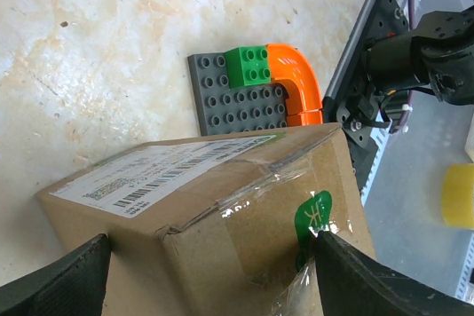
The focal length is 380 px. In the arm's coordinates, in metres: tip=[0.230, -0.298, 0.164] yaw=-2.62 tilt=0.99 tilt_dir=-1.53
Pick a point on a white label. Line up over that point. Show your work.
White label: at (128, 192)
Spot straight below the gripper: (214, 241)
Error right in the picture ≈ -0.020 m
Error up in the picture ≈ 0.018 m
Picture right, in the arm's axes = (cos(yaw), sin(yaw)) = (cos(-2.62), sin(-2.62)) = (-0.867, -0.498)
Picture up, in the arm's axes = (-sin(yaw), cos(yaw)) = (0.498, -0.867)
Move = error right * picture right + error up * picture up = -0.020 * (-0.867, -0.498) + 0.018 * (0.498, -0.867) = (0.026, -0.006) m
Target = tip + move = (0.230, -0.298) + (0.026, -0.006) = (0.256, -0.304) m
Distance to move = sqrt(0.026^2 + (-0.006)^2) = 0.027 m
Already lined up (within 0.02 m)? 0.027 >= 0.02, so no
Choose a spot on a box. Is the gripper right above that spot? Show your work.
Box: at (206, 204)
Spot straight below the gripper: (214, 241)
Error right in the picture ≈ -0.017 m
Error up in the picture ≈ 0.016 m
Picture right, in the arm's axes = (cos(yaw), sin(yaw)) = (cos(-2.62), sin(-2.62)) = (-0.867, -0.498)
Picture up, in the arm's axes = (-sin(yaw), cos(yaw)) = (0.498, -0.867)
Move = error right * picture right + error up * picture up = -0.017 * (-0.867, -0.498) + 0.016 * (0.498, -0.867) = (0.023, -0.005) m
Target = tip + move = (0.230, -0.298) + (0.023, -0.005) = (0.253, -0.303) m
Distance to move = sqrt(0.023^2 + (-0.005)^2) = 0.024 m
Lined up (within 0.02 m)? 0.024 >= 0.02, so no
